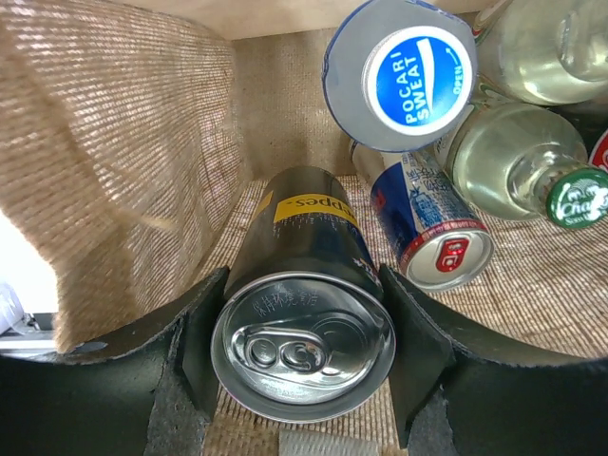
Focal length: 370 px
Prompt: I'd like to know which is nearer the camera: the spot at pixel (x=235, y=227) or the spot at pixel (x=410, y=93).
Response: the spot at pixel (x=410, y=93)

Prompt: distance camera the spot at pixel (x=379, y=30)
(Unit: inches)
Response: 4.6 inches

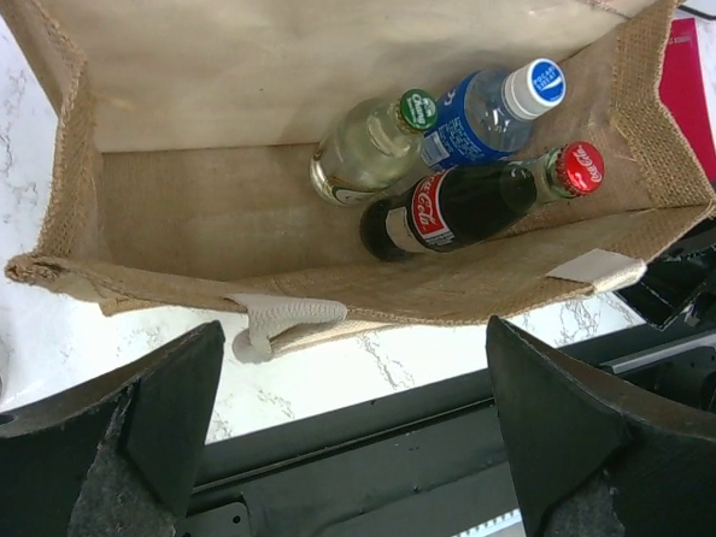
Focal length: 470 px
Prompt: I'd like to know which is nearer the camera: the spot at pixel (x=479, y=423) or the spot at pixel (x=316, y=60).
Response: the spot at pixel (x=316, y=60)

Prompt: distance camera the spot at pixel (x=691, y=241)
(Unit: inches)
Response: 11.6 inches

